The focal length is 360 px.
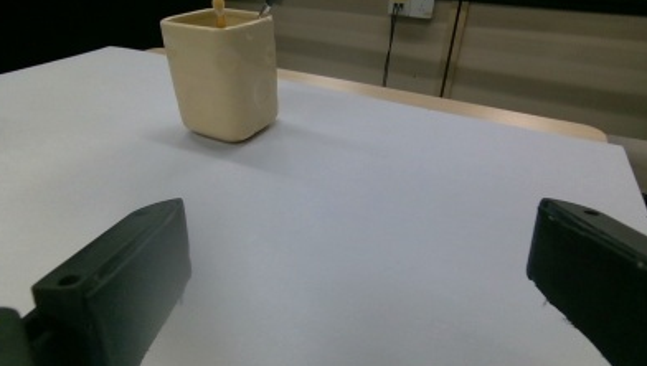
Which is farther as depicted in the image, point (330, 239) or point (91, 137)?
point (91, 137)

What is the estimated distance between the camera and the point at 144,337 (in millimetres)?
70

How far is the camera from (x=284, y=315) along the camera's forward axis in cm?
19.9

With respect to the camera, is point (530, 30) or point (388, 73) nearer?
point (530, 30)

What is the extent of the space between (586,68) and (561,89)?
99 mm

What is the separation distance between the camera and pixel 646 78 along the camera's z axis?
3.964 feet

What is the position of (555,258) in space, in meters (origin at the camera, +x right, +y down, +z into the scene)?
(0.052, 0.017, 0.079)

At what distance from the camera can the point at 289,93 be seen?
18.75 inches

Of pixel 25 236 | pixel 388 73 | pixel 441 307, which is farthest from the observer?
pixel 388 73

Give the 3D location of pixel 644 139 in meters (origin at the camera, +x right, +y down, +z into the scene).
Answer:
(1.178, -0.161, 1.298)

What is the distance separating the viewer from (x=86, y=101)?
44.6 cm

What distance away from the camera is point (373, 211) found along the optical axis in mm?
276

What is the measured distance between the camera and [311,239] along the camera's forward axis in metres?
0.25

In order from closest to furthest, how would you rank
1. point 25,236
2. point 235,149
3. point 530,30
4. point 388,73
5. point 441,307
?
point 441,307
point 25,236
point 235,149
point 530,30
point 388,73

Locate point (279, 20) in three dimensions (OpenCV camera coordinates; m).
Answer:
(-0.196, -0.729, 1.610)

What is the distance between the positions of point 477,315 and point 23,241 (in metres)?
0.30

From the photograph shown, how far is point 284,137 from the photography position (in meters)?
0.38

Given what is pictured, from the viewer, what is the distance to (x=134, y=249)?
0.07 meters

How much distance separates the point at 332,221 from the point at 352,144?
12.1 centimetres

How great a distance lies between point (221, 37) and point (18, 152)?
0.23 m

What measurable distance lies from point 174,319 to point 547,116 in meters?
1.57

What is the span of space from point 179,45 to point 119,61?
0.34 metres

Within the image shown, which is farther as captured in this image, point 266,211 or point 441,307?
point 266,211
